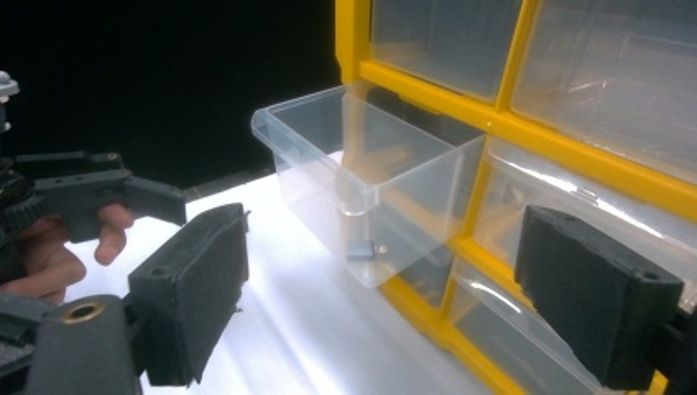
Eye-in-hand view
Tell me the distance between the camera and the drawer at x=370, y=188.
170 mm

